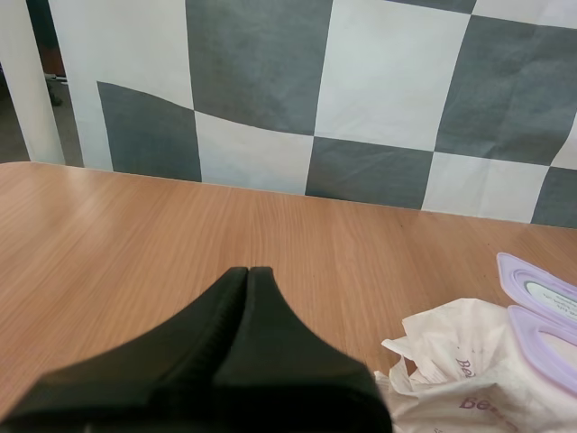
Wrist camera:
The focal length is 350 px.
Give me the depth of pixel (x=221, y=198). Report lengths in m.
Approx. 0.422 m.
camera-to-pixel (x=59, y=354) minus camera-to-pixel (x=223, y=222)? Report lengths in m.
Approx. -0.148 m.
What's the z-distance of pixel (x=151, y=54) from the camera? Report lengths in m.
Approx. 0.398 m.
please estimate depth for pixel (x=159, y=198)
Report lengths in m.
Approx. 0.406 m.
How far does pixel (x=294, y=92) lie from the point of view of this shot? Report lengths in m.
Approx. 0.410 m.
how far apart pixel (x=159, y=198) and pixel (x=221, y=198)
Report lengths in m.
Approx. 0.071 m.
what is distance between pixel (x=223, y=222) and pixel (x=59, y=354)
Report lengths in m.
Approx. 0.190 m.
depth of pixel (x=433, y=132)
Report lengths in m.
Approx. 0.434 m.
